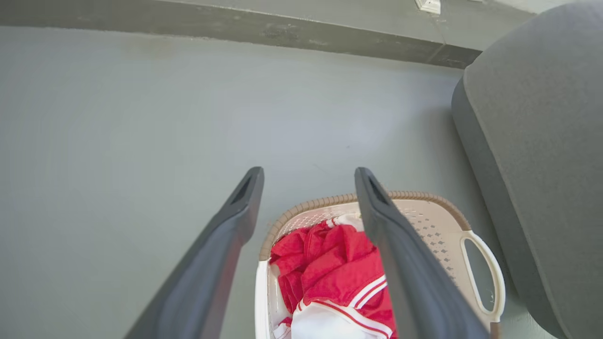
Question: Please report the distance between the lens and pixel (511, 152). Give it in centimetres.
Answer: Roughly 36.0 centimetres.

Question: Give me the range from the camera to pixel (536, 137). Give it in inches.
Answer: Depth: 12.9 inches.

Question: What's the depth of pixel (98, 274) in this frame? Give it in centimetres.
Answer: About 28.7 centimetres from the camera.

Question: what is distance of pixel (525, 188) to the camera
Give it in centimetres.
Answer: Maybe 34.4 centimetres.

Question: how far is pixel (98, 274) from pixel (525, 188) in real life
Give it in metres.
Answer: My estimate is 0.627 metres.

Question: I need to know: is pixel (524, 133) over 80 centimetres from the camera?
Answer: no

